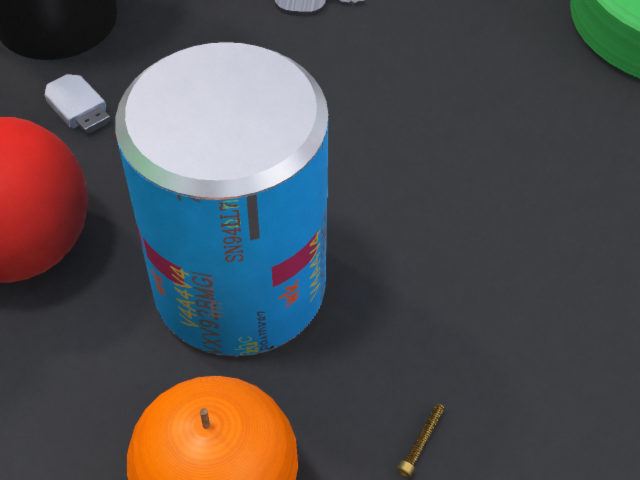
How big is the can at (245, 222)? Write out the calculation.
Physical size ≈ 12.5 cm
Endpoints: (204, 44), (274, 348)
Size in the image = √((274 - 204)² + (348 - 44)²) = 312 px
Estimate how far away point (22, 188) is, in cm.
38.9
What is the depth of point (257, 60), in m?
0.358
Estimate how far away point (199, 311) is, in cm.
38.3
